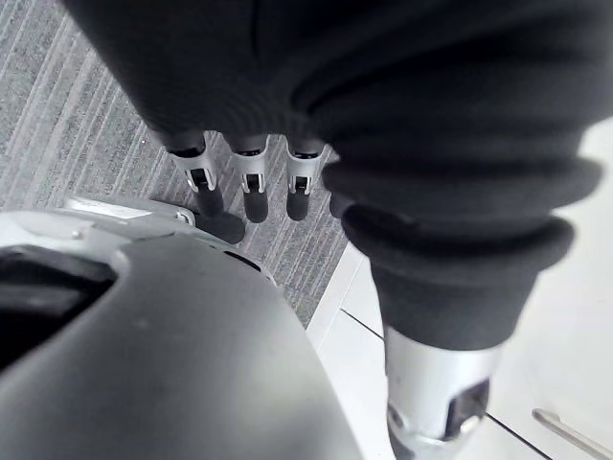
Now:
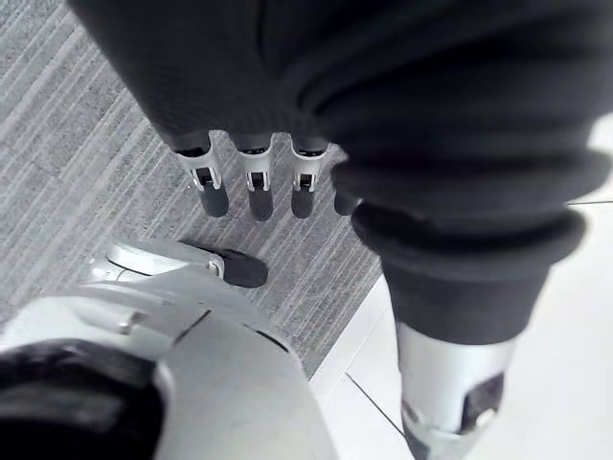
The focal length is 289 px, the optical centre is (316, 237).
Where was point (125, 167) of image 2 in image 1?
[72, 131]
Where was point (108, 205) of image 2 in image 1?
[64, 175]
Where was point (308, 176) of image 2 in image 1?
on the gripper
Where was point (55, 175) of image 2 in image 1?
[2, 152]
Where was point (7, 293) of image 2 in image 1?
out of view
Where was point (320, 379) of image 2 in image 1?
[317, 320]
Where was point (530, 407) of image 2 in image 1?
hidden
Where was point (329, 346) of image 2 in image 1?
[321, 288]
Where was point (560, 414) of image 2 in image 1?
[543, 292]
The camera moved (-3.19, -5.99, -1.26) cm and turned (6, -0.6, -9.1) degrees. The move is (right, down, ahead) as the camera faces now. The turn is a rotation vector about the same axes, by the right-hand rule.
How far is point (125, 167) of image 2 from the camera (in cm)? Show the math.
Same point in image 1: (72, 131)
Lens distortion: small
Corrected for the turn = (72, 131) rotated by (-6, 0.6, 9.1) degrees = (103, 130)
Parallax in y = 130 − 167 = -37 px
Pixels from centre = 130 − 237 = -107 px
Depth = (focal length × move down − pixels from centre × move ahead) ÷ parallax = (289 × (-5.99) − (-107) × (-1.26)) ÷ (-37) = (-1731.11 − 134.82) ÷ (-37) = -1865.93 ÷ (-37) = 50.4 cm
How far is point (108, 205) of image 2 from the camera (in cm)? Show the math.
Same point in image 1: (64, 175)
Lens distortion: small
Corrected for the turn = (64, 175) rotated by (-6, 0.6, 9.1) degrees = (85, 169)
Parallax in y = 169 − 205 = -36 px
Pixels from centre = 169 − 237 = -68 px
Depth = (focal length × move down − pixels from centre × move ahead) ÷ parallax = (289 × (-5.99) − (-68) × (-1.26)) ÷ (-36) = (-1731.11 − 85.68) ÷ (-36) = -1816.79 ÷ (-36) = 50.5 cm
